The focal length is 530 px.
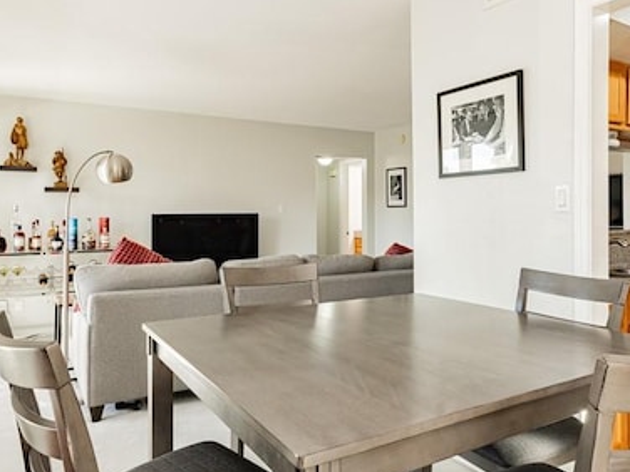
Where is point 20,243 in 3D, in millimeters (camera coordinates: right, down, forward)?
(-2789, 78, 5350)

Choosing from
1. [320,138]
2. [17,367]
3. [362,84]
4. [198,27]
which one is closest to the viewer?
[17,367]

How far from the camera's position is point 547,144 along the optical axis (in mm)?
2243

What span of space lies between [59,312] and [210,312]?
1.96 metres

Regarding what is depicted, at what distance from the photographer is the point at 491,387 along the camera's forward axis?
0.98 metres

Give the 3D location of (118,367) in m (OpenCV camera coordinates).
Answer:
(-1.12, 0.76, 3.16)

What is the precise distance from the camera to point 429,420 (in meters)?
0.84

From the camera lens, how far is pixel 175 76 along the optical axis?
15.6 feet

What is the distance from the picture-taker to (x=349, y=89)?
5.24 metres

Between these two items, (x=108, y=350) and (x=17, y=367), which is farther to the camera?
(x=108, y=350)

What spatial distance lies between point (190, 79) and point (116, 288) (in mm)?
2367

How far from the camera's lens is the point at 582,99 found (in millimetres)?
2082

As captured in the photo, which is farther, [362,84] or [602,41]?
[362,84]

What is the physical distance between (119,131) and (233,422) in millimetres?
5631

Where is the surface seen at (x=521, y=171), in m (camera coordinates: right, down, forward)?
(0.95, -0.29, 2.35)

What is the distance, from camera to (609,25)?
2.20 meters

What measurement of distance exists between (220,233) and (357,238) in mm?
3510

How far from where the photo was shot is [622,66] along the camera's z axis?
9.29ft

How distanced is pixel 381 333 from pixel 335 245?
26.9 ft

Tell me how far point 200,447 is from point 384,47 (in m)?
3.29

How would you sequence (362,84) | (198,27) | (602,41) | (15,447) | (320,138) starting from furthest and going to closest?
(320,138), (362,84), (198,27), (15,447), (602,41)

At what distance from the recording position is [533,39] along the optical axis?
7.57 feet

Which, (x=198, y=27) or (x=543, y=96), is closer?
(x=543, y=96)
